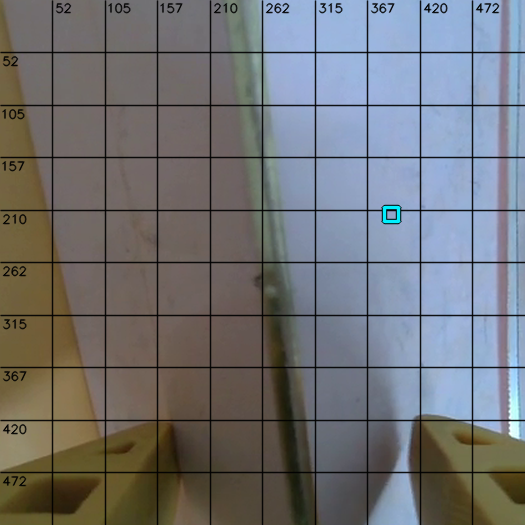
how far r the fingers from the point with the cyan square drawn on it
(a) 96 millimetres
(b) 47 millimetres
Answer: (b) 47 millimetres
